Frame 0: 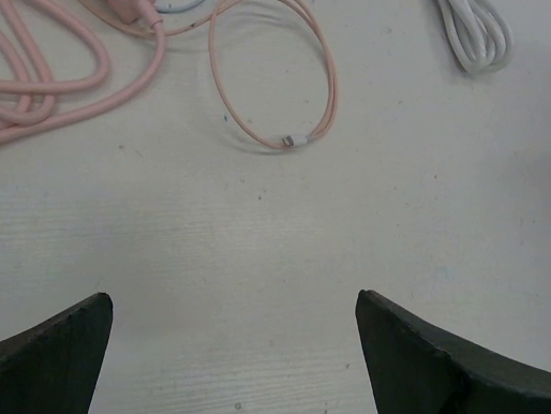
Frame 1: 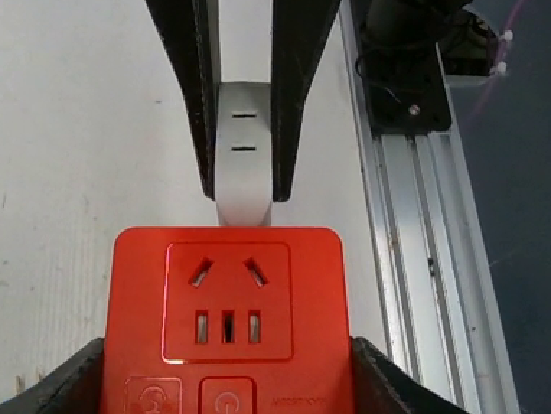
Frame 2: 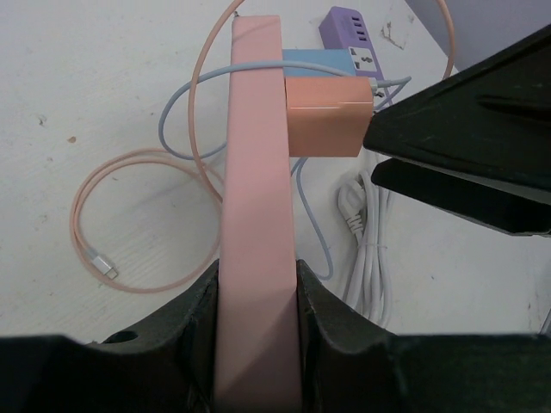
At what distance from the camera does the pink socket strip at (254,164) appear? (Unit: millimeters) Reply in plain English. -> I'd say 135 millimeters.
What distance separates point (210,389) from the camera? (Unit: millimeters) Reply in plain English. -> Its depth is about 106 millimeters.
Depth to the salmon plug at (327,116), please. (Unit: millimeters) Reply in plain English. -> That's 160 millimeters.
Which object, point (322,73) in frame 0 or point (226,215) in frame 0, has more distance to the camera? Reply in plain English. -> The farther one is point (322,73) in frame 0.
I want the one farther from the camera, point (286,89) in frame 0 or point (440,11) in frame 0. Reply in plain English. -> Point (440,11) in frame 0, by depth.
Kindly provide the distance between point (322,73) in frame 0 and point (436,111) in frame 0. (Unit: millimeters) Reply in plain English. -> 114 millimeters or so.
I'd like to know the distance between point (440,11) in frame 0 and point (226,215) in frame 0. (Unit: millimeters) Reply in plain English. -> 292 millimeters
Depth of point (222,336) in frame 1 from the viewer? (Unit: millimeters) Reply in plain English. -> Somewhere near 133 millimeters.
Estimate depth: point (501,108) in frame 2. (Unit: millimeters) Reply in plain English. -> Its depth is about 99 millimeters.
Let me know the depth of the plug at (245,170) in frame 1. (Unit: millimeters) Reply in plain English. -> Around 162 millimeters.
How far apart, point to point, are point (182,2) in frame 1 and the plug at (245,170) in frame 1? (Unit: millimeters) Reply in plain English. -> Around 47 millimeters, point to point.
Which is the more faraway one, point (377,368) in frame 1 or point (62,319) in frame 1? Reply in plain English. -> The more distant is point (62,319) in frame 1.
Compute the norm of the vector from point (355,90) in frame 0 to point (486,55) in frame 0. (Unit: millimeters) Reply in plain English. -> Straight line: 129 millimeters.
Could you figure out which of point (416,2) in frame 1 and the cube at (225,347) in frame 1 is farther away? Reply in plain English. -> I'd go with point (416,2) in frame 1.
